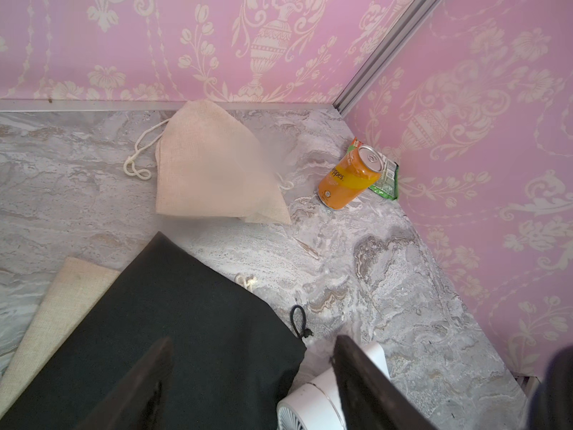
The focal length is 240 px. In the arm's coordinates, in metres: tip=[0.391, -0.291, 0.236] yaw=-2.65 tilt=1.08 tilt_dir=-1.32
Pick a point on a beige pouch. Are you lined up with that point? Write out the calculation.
Beige pouch: at (62, 305)
Going straight down, the gripper lands at: (171, 364)
Gap right in the image: about -0.118 m
Gap up in the image: about 0.048 m
Image right, in the arm's axes = (cos(yaw), sin(yaw)) = (cos(-2.65), sin(-2.65)) = (-0.882, -0.472)
Image up, in the arm's axes = (-sin(yaw), cos(yaw)) = (0.472, -0.882)
Move = gap right * image right + gap up * image up = -0.118 * (-0.882, -0.472) + 0.048 * (0.472, -0.882) = (0.127, 0.013) m
Target = tip + move = (0.391, -0.291) + (0.127, 0.013) = (0.518, -0.278) m
Length of the move = sqrt(0.127^2 + 0.013^2) = 0.128 m
Lined up (within 0.02 m)? 0.128 >= 0.02, so no
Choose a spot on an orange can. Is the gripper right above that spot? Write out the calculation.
Orange can: at (349, 176)
Going straight down, the gripper lands at: (171, 364)
Gap right in the image: about 0.232 m
Gap up in the image: about 0.256 m
Image right, in the arm's axes = (cos(yaw), sin(yaw)) = (cos(-2.65), sin(-2.65)) = (-0.882, -0.472)
Image up, in the arm's axes = (-sin(yaw), cos(yaw)) = (0.472, -0.882)
Move = gap right * image right + gap up * image up = 0.232 * (-0.882, -0.472) + 0.256 * (0.472, -0.882) = (-0.084, -0.335) m
Target = tip + move = (0.391, -0.291) + (-0.084, -0.335) = (0.307, -0.626) m
Length of the move = sqrt((-0.084)^2 + (-0.335)^2) = 0.345 m
Lined up (within 0.02 m)? 0.345 >= 0.02, so no
